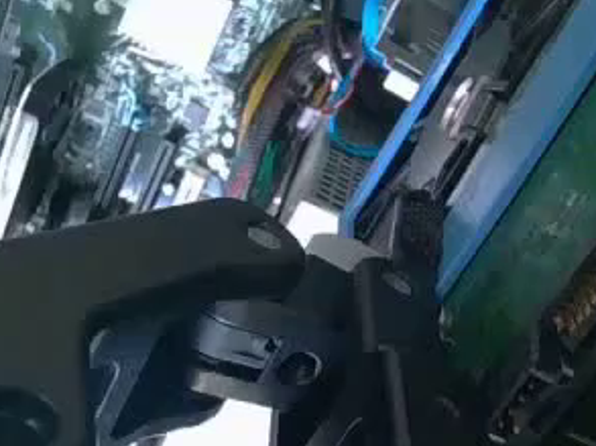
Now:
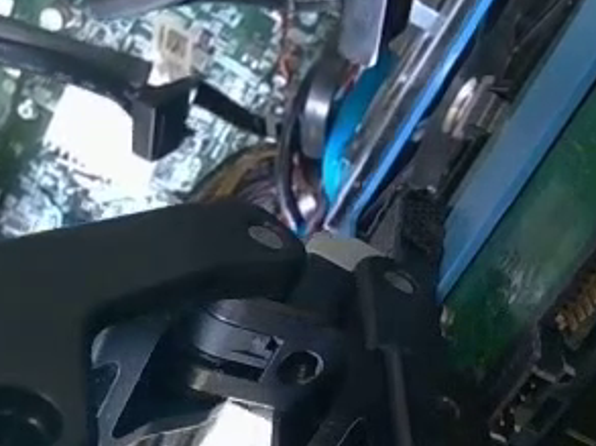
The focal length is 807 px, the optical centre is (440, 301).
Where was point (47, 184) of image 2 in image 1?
[120, 72]
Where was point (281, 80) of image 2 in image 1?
out of view
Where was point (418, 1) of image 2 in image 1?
out of view
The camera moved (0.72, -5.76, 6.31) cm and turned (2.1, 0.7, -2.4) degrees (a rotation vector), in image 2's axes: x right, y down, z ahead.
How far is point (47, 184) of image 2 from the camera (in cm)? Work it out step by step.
In image 1: (120, 72)
Lens distortion: small
Corrected for the turn = (120, 72) rotated by (-2.1, -0.7, 2.4) degrees = (121, 89)
Parallax in y = 89 - 184 = -95 px
Pixels from centre = 89 - 301 = -212 px
Depth = (focal length · move down - pixels from centre · move ahead) / parallax = (807 · (-5.76) - (-212) · 6.31) / (-95) = (-4648.32 - (-1337.72)) / (-95) = -3310.6 / (-95) = 34.8 cm
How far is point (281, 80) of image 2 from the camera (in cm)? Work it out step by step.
In image 1: out of view, so can't triangulate
Depth ≈ 33.1 cm
